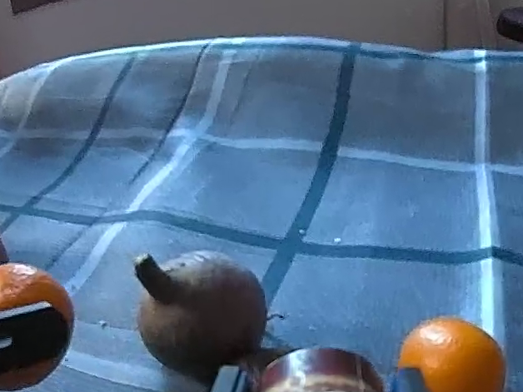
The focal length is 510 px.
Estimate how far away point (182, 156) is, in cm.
34.7
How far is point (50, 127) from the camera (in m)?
0.413
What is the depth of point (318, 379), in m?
0.109
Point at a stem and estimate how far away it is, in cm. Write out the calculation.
Position in the image: (153, 277)
Opposite edges: (136, 260), (174, 300)
Apparent span = sqrt((174 - 136)^2 + (300 - 260)^2) = 55 px
True span ≈ 1.9 cm
Distance = focal length * true span / apparent span = 510 * 1.9 / 55 = 17.6 cm
